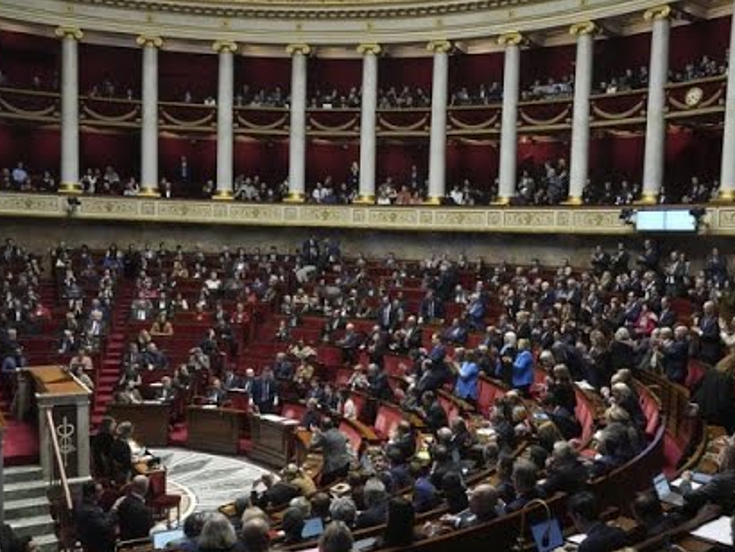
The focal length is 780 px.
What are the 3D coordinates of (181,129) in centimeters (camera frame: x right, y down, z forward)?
(-656, -518, 2871)

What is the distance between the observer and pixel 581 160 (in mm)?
23137

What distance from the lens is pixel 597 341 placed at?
11347 mm

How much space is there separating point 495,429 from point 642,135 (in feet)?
63.9

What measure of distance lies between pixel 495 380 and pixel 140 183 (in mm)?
19975

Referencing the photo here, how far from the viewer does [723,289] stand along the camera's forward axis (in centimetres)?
1440

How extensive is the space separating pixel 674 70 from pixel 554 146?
191 inches

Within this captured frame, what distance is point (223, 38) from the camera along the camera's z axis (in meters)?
28.2

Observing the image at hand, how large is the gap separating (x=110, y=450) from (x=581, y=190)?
16128 millimetres

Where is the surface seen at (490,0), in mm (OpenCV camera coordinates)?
(3954, -8801, 25175)

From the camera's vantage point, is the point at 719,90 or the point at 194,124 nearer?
the point at 719,90

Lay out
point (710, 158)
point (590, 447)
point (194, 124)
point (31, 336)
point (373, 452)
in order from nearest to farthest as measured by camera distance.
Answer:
point (590, 447)
point (373, 452)
point (31, 336)
point (710, 158)
point (194, 124)

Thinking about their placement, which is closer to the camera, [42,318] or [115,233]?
[42,318]

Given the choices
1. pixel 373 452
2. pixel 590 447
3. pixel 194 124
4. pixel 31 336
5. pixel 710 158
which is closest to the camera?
pixel 590 447

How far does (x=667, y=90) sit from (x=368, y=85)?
10251 mm

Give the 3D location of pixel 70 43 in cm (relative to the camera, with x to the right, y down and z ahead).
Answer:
(-973, -763, 2705)

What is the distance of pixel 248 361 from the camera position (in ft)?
61.3

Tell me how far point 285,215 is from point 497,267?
28.4 ft

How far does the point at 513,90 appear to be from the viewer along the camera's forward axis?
82.8 feet

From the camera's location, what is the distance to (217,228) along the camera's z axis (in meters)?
27.8

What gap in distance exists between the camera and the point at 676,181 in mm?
24382

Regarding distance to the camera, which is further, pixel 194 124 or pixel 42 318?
pixel 194 124

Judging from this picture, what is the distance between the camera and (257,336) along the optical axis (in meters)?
19.8
